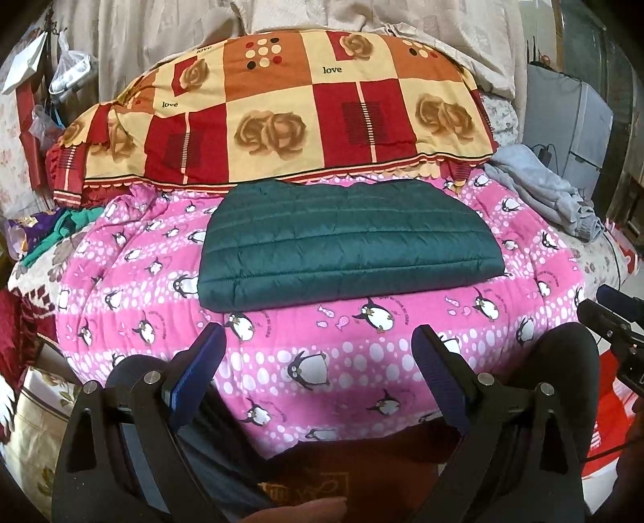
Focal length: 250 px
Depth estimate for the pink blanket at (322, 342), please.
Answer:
12.1 inches
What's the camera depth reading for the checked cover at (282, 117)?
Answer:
24.1 inches
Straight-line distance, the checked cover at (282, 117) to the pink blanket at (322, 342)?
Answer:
24.0 inches
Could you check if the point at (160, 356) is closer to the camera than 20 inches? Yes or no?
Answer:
Yes
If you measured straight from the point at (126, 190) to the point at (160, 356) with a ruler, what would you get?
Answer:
20.0 inches
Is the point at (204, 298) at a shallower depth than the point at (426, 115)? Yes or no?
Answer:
Yes
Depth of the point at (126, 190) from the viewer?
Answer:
20.3 inches
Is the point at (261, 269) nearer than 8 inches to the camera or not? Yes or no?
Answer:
No
